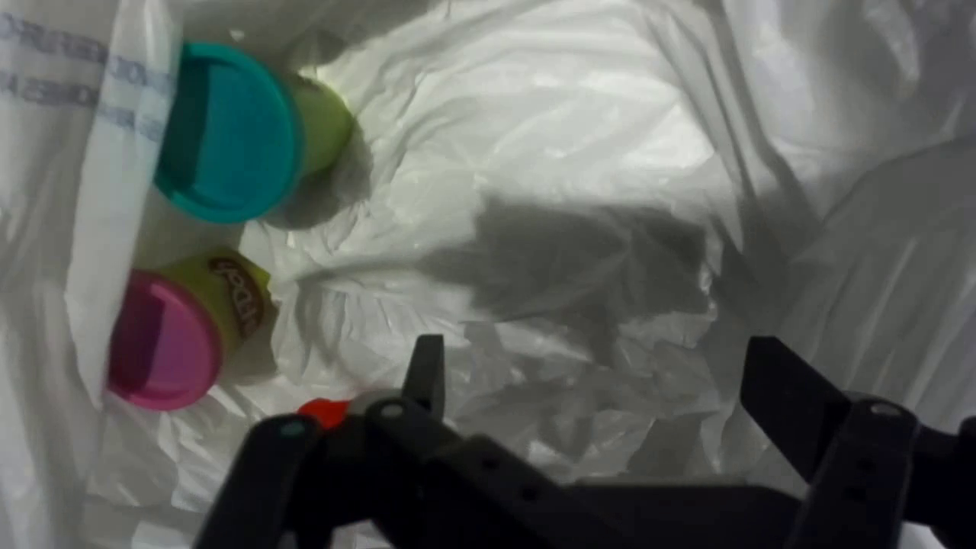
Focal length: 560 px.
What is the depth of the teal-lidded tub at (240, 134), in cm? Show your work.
Physical size ≈ 4.4 cm
Edges: (238, 222), (272, 69)
Apparent size = √((272 − 238)² + (222 − 69)²) = 157 px
Depth = focal length × physical size / apparent size = 560 × 4.4 / 157 = 15.7 cm
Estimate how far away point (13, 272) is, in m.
0.147
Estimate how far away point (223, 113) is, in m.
0.156
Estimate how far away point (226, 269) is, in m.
0.207
